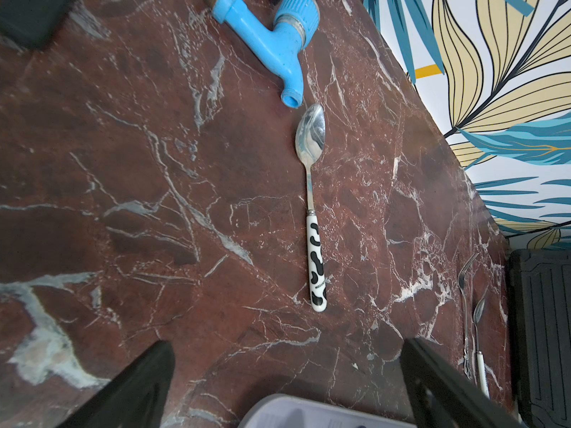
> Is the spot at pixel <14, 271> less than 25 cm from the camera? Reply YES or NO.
YES
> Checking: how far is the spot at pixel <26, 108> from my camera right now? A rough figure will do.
Its depth is about 13 cm.
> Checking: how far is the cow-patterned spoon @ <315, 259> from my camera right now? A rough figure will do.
Estimated at 22 cm.
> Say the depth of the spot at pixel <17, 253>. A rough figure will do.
12 cm, roughly.
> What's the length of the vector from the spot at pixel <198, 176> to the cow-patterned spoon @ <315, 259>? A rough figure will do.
I get 12 cm.
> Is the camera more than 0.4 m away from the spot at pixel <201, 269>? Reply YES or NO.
NO
